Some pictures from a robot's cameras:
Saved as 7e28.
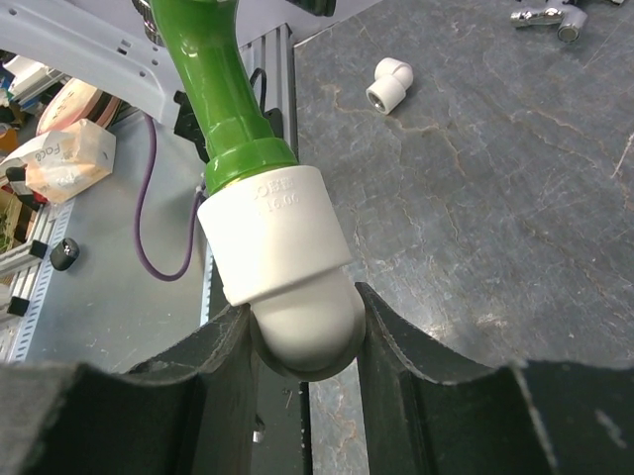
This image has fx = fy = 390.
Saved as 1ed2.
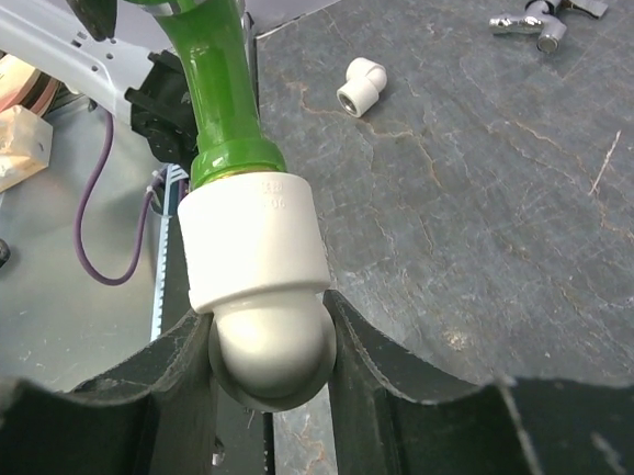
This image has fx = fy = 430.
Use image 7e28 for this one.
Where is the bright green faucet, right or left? Left
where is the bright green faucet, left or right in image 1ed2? Left
